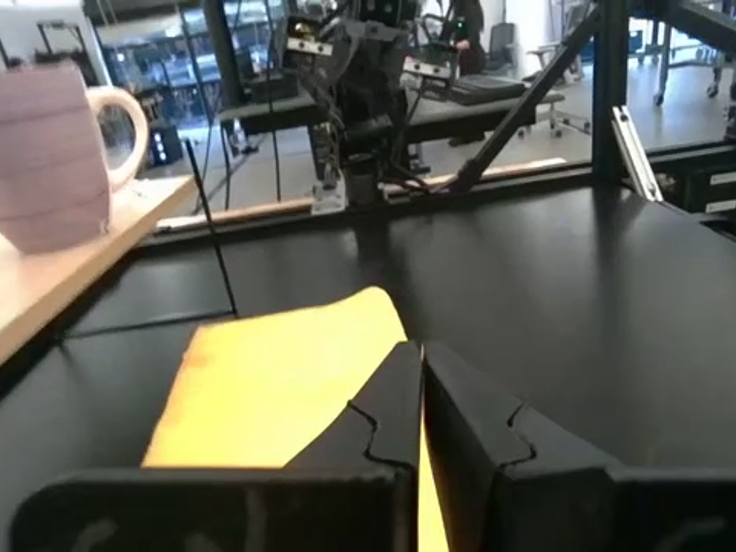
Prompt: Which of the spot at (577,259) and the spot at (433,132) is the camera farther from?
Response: the spot at (433,132)

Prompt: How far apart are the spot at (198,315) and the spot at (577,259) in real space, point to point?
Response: 15.6 inches

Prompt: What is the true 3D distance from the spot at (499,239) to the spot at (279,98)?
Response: 30.0 inches

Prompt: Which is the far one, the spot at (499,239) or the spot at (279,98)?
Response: the spot at (279,98)

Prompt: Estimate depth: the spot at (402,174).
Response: 29.9 inches

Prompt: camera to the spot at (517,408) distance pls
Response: 2.8 inches

